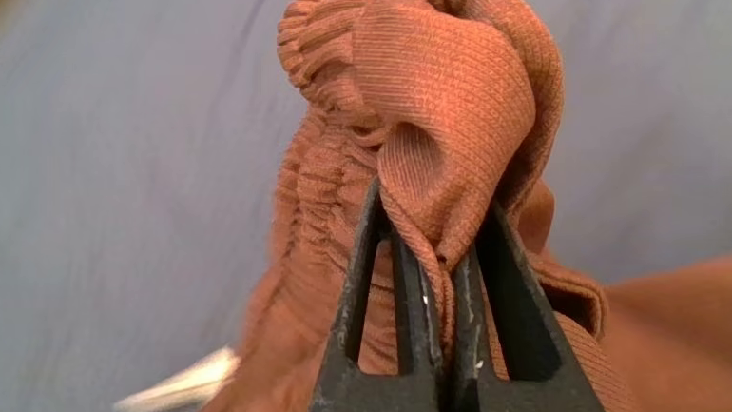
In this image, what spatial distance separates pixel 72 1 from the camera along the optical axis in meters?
0.390

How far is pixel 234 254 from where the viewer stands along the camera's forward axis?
0.333m

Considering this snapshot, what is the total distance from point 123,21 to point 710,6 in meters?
0.386

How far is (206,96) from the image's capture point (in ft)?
1.214

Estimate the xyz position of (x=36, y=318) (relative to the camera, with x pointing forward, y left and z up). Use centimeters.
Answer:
(31.4, 17.0, -5.8)

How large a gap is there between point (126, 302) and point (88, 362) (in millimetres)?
34

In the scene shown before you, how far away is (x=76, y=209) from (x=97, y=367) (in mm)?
89

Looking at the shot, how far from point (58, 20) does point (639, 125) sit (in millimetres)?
374

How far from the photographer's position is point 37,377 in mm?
304

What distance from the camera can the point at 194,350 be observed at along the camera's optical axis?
0.313m

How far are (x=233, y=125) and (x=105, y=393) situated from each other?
0.534 ft

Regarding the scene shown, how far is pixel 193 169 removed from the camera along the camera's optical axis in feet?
1.156

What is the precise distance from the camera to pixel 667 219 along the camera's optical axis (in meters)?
0.356

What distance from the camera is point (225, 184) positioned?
35.1 centimetres

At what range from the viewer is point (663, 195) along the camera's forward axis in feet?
1.187

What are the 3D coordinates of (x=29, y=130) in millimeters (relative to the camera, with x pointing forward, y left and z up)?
(354, 197, 44)

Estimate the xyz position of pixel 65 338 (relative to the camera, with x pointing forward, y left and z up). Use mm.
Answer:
(311, 154, -67)

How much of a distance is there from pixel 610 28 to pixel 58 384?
1.275 feet
